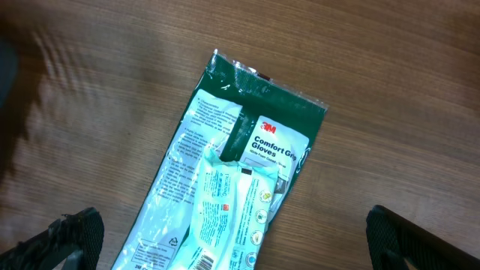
Q1. How far ahead along the tool axis is the glove pack @ 271,148 from the TCP? Answer in a sentence.
A1. The remaining forward travel before the fingers are even with the glove pack @ 271,148 is 154 mm.

Q2. Camera view: the glove pack @ 271,148 left or right of the gripper? Answer in a sentence.
A2. To center on the glove pack @ 271,148, the arm must translate right.

